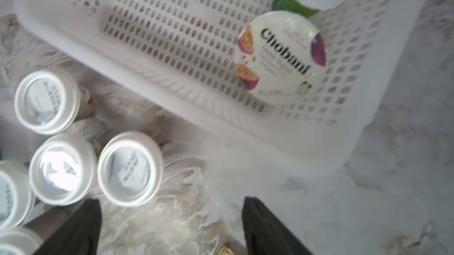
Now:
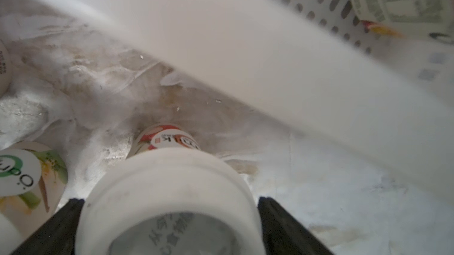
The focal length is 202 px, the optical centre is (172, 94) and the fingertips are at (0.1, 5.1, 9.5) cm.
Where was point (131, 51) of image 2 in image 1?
[143, 99]
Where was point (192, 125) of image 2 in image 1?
[169, 136]
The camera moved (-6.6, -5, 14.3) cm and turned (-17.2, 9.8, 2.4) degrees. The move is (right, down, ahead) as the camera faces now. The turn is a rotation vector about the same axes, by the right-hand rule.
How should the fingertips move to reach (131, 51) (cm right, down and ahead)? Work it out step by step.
Match in image 1: (143, 99)
Lens distortion: small
With the camera's turn undone = (143, 99) rotated by (17.2, -9.8, -2.4) degrees = (103, 38)
Parallax in x = 103 - 131 = -28 px
Pixels from centre = 103 - 172 = -69 px
Depth = (focal length * move right - pixels from centre * move ahead) / parallax = (202 * (-6.6) - (-69) * 14.3) / (-28) = (-1333.2 - (-986.7)) / (-28) = -346.5 / (-28) = 12.4 cm
Right of the camera ~ -2.5 cm
Down from the camera ~ -2.4 cm
Offset = (right, down, depth) - fingertips = (-2.5, -2.4, 12.4) - (0.1, 5.1, 9.5) = (-2.6, -7.5, 2.9) cm
Between the fingers? no
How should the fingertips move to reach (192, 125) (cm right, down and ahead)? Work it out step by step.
Match in image 1: (169, 136)
Lens distortion: small
With the camera's turn undone = (169, 136) rotated by (17.2, -9.8, -2.4) degrees = (135, 76)
Parallax in x = 135 - 192 = -57 px
Pixels from centre = 135 - 172 = -37 px
Depth = (focal length * move right - pixels from centre * move ahead) / parallax = (202 * (-6.6) - (-37) * 14.3) / (-57) = (-1333.2 - (-529.1)) / (-57) = -804.1 / (-57) = 14.1 cm
Right of the camera ~ 1.4 cm
Down from the camera ~ 2.0 cm
Offset = (right, down, depth) - fingertips = (1.4, 2.0, 14.1) - (0.1, 5.1, 9.5) = (1.3, -3.1, 4.6) cm
Between the fingers? no
